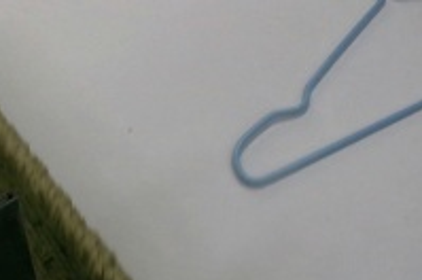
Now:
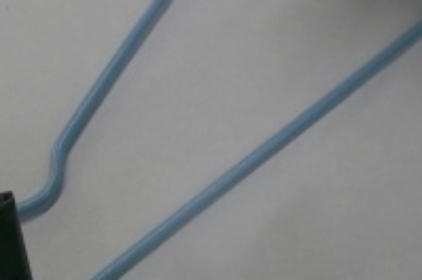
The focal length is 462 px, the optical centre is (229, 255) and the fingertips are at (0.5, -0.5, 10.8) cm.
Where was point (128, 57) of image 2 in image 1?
[346, 48]
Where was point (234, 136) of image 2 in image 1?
[402, 95]
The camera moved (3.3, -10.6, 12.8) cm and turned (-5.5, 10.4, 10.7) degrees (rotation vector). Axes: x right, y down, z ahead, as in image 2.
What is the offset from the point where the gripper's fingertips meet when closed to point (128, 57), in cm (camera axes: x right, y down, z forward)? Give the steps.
Match in image 1: (346, 48)
Lens distortion: small
Corrected for the turn = (346, 48) rotated by (5.5, -10.4, -10.7) degrees = (218, -14)
Shift in x = 218 - 128 = 90 px
Pixels from centre = 218 - 229 = -11 px
Depth = (focal length · move right - pixels from centre · move ahead) / shift = (462 · 3.3 - (-11) · 12.8) / 90 = (1524.6 - (-140.8)) / 90 = 1665.4 / 90 = 18.5 cm
Right of the camera = (x - centre x) · depth / focal length = (128 - 229) · 18.5 / 462 = -4.0 cm
Down from the camera = (y - centre y) · depth / focal length = (57 - 255) · 18.5 / 462 = -7.9 cm
From the fingertips = (right, down, depth) - fingertips = (-4.0, -7.9, 18.5) - (0.5, -0.5, 10.8) = (-4.5, -7.4, 7.7) cm
Would the fingertips close on that exact spot? no
